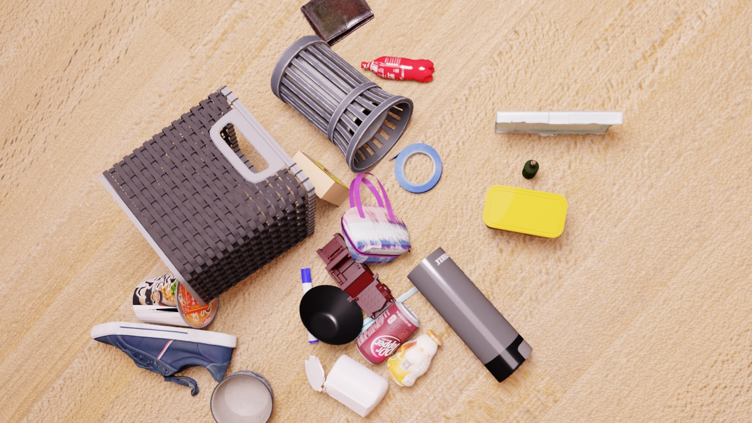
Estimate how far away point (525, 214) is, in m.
0.90
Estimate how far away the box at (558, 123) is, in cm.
92.4
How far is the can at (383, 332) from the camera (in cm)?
98.3
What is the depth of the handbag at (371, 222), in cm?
99.5
